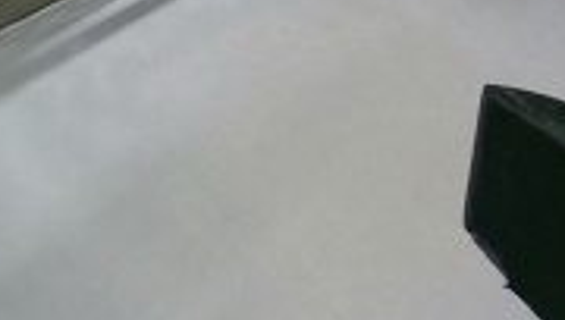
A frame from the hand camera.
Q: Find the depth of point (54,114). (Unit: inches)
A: It's 8.8 inches away.
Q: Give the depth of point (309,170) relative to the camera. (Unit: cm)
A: Close to 24.6 centimeters.
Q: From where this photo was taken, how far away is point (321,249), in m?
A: 0.231 meters from the camera.
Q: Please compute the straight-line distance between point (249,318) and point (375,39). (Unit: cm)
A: Roughly 13.6 centimeters in a straight line.
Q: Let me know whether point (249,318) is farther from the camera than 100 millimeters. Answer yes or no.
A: Yes.
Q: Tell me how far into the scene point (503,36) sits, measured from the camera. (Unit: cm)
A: I'd estimate 31.6 centimeters.
